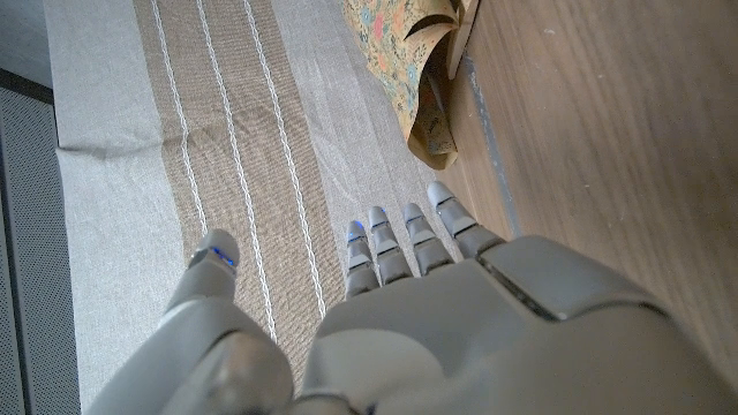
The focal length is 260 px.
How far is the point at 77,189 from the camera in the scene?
586mm

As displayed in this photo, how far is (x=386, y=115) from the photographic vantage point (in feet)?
1.748

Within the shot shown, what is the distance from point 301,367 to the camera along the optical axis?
0.506 m

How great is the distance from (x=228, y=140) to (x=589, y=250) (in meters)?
0.613

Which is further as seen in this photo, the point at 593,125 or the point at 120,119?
the point at 120,119

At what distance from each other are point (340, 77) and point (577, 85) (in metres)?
0.491

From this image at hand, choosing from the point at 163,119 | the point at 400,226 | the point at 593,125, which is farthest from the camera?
the point at 163,119

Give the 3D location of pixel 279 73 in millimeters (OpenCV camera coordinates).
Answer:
(-185, -286, 569)

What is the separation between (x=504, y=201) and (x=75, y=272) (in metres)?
0.855

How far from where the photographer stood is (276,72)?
1.870ft

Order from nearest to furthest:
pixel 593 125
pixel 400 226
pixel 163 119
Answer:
pixel 593 125, pixel 400 226, pixel 163 119

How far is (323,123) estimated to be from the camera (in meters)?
0.544

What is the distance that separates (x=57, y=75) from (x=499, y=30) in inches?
38.42

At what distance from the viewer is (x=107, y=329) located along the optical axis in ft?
1.815

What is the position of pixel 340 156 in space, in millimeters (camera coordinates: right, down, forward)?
(-46, -110, 534)

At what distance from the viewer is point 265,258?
530mm

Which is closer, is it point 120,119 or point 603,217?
point 603,217

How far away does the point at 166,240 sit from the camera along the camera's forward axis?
557 millimetres

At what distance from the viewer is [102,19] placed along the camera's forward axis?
631mm

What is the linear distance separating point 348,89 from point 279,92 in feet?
0.505

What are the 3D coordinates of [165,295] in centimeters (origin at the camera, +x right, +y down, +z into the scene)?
(-42.0, 16.1, 54.5)

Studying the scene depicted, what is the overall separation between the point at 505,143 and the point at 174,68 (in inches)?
28.40

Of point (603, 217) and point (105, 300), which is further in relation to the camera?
point (105, 300)
